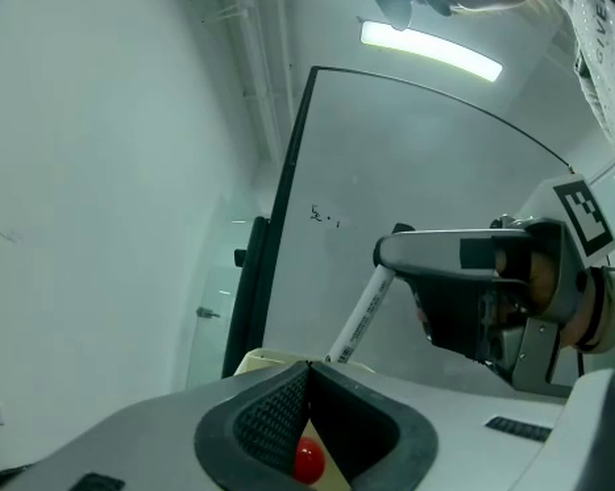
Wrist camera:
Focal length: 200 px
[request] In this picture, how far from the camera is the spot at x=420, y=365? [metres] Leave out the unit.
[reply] 0.206
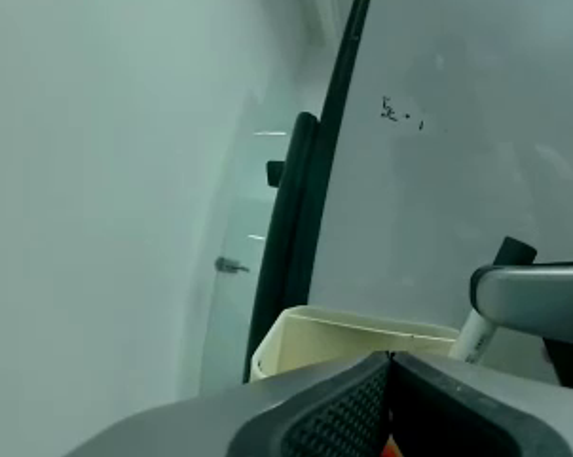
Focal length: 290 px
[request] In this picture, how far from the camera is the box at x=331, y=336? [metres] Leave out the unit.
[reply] 0.167
